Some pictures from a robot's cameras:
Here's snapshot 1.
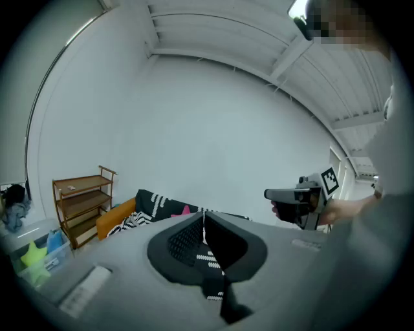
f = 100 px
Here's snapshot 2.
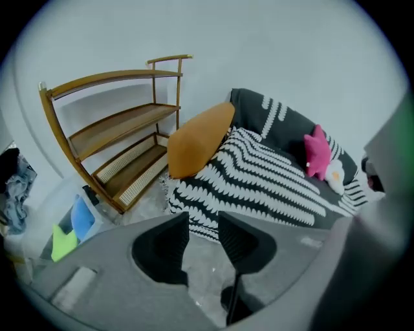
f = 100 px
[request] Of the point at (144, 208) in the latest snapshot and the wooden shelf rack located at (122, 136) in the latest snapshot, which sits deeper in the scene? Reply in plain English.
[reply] That's the point at (144, 208) in the latest snapshot.
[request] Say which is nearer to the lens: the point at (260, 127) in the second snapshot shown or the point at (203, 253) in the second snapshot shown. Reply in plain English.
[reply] The point at (203, 253) in the second snapshot shown is closer.
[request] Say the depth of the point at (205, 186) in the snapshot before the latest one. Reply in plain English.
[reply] Approximately 1.24 m.
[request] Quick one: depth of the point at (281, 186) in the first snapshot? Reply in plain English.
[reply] The depth is 1.38 m.
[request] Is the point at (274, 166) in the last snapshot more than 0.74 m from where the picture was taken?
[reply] No
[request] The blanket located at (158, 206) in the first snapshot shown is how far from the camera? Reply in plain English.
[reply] I'd estimate 1.11 m.
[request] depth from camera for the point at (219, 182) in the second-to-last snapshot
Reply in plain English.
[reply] 1.27 m, roughly.
